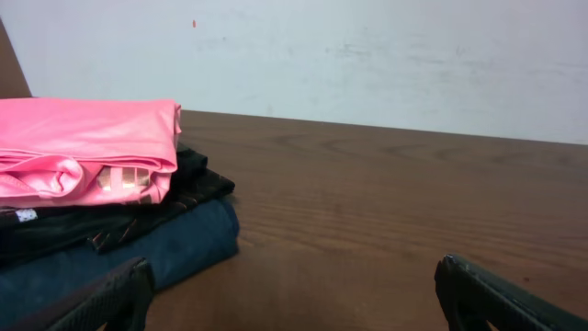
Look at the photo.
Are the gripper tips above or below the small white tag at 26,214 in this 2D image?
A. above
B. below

B. below

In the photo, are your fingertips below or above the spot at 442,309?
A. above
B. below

A. above

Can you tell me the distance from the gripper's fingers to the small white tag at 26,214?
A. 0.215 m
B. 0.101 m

A. 0.215 m

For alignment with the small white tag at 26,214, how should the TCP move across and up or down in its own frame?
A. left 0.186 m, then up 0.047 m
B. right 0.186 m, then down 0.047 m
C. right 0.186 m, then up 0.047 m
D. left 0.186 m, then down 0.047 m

D. left 0.186 m, then down 0.047 m

